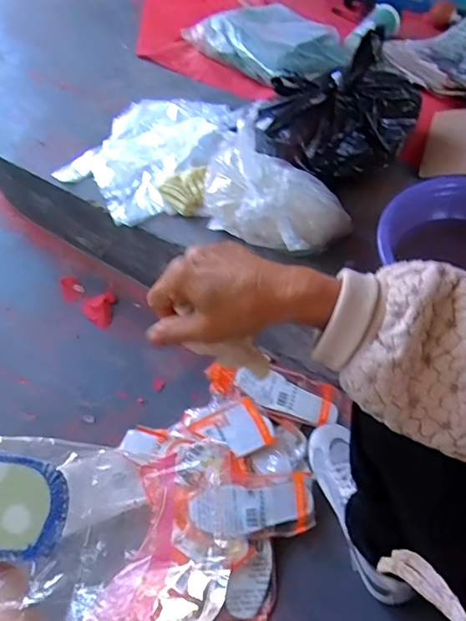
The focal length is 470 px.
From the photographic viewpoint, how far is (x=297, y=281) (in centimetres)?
31.5

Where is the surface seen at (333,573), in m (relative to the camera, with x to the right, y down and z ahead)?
(0.138, 0.361, 0.649)

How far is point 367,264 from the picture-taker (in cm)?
77.6

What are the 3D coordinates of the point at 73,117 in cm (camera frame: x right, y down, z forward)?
(-33.2, -40.2, 98.2)

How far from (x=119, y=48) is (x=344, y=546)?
1149 millimetres

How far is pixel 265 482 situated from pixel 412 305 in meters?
0.489

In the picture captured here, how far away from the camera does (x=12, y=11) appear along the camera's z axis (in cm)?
166.0

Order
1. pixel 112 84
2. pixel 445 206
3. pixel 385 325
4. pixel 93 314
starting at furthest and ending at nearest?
pixel 112 84 → pixel 93 314 → pixel 445 206 → pixel 385 325

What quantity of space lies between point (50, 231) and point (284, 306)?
2.704 feet

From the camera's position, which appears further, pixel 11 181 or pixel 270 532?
pixel 11 181

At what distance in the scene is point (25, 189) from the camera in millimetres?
934

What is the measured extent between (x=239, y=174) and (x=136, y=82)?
0.508 m

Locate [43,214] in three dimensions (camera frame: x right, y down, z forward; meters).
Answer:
(-0.390, -0.199, 0.974)

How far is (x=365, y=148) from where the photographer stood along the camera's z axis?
824 millimetres

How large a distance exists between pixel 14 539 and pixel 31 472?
0.032 meters

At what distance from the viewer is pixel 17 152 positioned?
2.954 feet

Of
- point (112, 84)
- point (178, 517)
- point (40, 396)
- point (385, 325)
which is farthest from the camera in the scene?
point (112, 84)

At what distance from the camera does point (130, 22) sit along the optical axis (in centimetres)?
118.5

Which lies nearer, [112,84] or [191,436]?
[191,436]

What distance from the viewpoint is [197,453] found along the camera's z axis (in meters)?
0.713

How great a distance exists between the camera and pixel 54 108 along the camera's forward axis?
3.295ft

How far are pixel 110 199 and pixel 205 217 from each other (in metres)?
0.170
